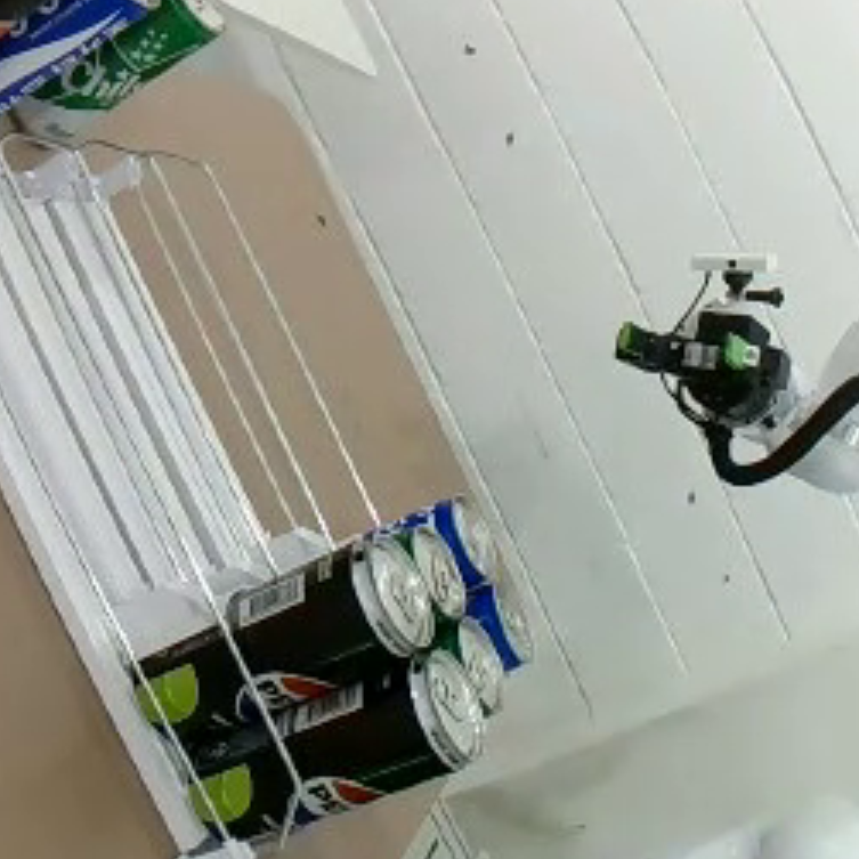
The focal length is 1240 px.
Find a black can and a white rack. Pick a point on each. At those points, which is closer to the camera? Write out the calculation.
Black can: pixel (398, 730), depth ~ 52.9 cm
White rack: pixel (142, 525), depth ~ 62.9 cm
Comparison: 52.9 < 62.9
Answer: black can
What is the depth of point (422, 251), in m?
2.07
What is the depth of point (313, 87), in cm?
201.1
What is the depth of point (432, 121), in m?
1.99
